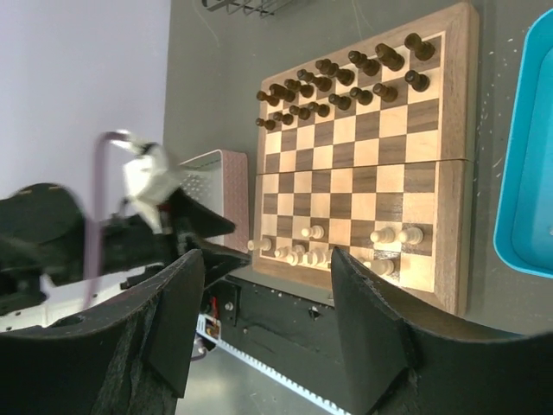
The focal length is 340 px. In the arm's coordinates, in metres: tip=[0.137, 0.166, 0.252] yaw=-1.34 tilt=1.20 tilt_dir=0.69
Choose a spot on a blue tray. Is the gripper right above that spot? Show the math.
Blue tray: at (523, 238)
Where the gripper would land: (461, 254)
Gap right in the image ~ 0.042 m
Gap up in the image ~ 0.014 m
Image right, in the arm's axes = (cos(yaw), sin(yaw)) = (cos(-1.34), sin(-1.34)) = (0.229, -0.973)
Image up, in the arm's axes = (-sin(yaw), cos(yaw)) = (0.973, 0.229)
Move = gap right * image right + gap up * image up = 0.042 * (0.229, -0.973) + 0.014 * (0.973, 0.229) = (0.023, -0.038) m
Target = tip + move = (0.137, 0.166) + (0.023, -0.038) = (0.160, 0.128) m
Distance to move = sqrt(0.023**2 + (-0.038)**2) = 0.044 m
Lined up (within 0.02 m)? 0.044 >= 0.02, so no
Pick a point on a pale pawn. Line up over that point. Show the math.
Pale pawn: at (411, 235)
Where the gripper would land: (461, 254)
Gap right in the image ~ -0.035 m
Gap up in the image ~ 0.016 m
Image right, in the arm's axes = (cos(yaw), sin(yaw)) = (cos(-1.34), sin(-1.34)) = (0.229, -0.973)
Image up, in the arm's axes = (-sin(yaw), cos(yaw)) = (0.973, 0.229)
Move = gap right * image right + gap up * image up = -0.035 * (0.229, -0.973) + 0.016 * (0.973, 0.229) = (0.008, 0.038) m
Target = tip + move = (0.137, 0.166) + (0.008, 0.038) = (0.145, 0.204) m
Distance to move = sqrt(0.008**2 + 0.038**2) = 0.039 m
Lined up before moving (within 0.02 m)? 0.039 >= 0.02, so no
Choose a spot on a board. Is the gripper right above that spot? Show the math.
Board: at (359, 170)
Where the gripper would land: (461, 254)
Gap right in the image ~ -0.098 m
Gap up in the image ~ 0.091 m
Image right, in the arm's axes = (cos(yaw), sin(yaw)) = (cos(-1.34), sin(-1.34)) = (0.229, -0.973)
Image up, in the arm's axes = (-sin(yaw), cos(yaw)) = (0.973, 0.229)
Move = gap right * image right + gap up * image up = -0.098 * (0.229, -0.973) + 0.091 * (0.973, 0.229) = (0.066, 0.116) m
Target = tip + move = (0.137, 0.166) + (0.066, 0.116) = (0.203, 0.282) m
Distance to move = sqrt(0.066**2 + 0.116**2) = 0.133 m
Lined up (within 0.02 m)? 0.133 >= 0.02, so no
